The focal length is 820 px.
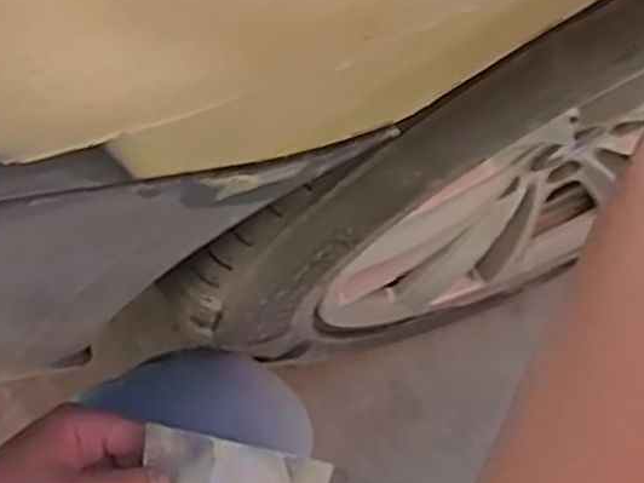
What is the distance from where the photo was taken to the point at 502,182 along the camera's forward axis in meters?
0.628

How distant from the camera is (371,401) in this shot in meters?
0.929

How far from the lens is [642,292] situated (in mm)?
234

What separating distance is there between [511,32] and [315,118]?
6.6 cm

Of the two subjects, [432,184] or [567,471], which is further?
[432,184]

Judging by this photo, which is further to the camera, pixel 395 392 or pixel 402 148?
pixel 395 392

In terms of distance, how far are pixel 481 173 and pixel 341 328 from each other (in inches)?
8.22

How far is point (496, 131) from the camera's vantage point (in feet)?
1.352

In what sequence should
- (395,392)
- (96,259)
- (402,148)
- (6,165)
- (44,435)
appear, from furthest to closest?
(395,392)
(44,435)
(402,148)
(96,259)
(6,165)

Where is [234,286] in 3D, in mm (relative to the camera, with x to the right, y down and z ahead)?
(-53, 27, 495)

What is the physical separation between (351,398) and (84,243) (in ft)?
2.137

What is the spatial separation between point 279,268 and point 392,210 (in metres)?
0.080

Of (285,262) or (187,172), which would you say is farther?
(285,262)

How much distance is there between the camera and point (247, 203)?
0.316 metres

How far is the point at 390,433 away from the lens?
912 mm

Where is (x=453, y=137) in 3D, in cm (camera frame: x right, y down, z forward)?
(6.4, -5.1, 40.2)

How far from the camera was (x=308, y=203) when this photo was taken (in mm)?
424

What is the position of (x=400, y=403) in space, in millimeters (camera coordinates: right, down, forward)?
(86, 179, 925)

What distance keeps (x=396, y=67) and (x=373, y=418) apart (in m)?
0.719

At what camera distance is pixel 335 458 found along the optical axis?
908 mm

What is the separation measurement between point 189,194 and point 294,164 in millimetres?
39

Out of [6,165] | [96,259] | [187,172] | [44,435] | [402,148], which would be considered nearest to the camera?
[6,165]

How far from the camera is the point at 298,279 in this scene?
19.45 inches
